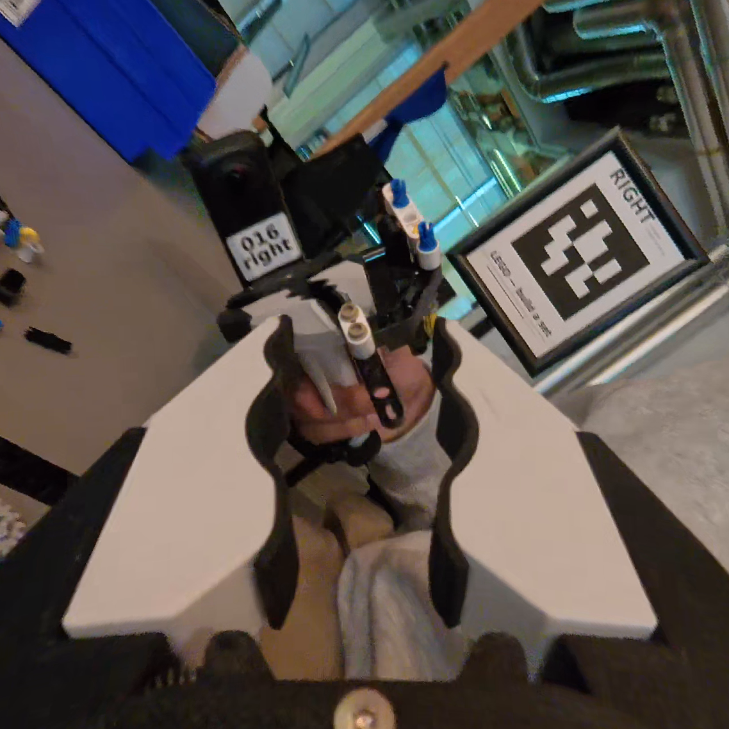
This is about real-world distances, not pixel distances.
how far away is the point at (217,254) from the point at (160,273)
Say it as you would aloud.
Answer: Fifteen centimetres.
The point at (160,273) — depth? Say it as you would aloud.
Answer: Thirty-five centimetres.
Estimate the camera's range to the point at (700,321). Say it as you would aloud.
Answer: Two hundred eighty centimetres.
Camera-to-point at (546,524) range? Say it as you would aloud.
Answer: Seven centimetres.
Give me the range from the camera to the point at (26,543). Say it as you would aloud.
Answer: Seven centimetres.
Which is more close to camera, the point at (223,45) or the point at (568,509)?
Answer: The point at (568,509).
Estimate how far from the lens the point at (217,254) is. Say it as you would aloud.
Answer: Fifty centimetres.
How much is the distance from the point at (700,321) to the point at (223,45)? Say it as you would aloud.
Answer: Three hundred seven centimetres.
